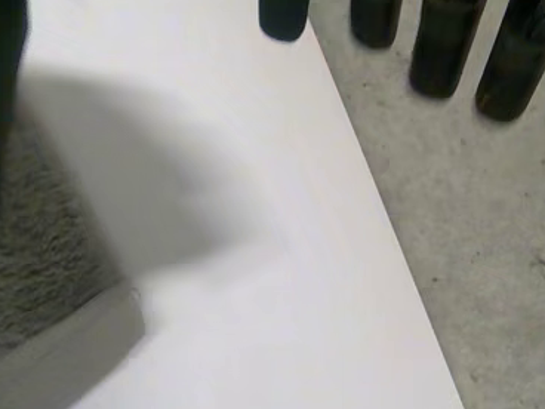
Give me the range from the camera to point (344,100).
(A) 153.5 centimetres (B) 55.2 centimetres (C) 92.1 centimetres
B
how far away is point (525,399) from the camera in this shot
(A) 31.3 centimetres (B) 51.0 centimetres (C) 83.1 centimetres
B
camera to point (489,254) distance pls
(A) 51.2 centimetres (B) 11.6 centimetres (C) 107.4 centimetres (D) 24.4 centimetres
A
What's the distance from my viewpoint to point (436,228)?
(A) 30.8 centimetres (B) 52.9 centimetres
B
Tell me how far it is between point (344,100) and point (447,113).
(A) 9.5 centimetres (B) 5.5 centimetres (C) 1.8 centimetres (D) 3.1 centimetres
A
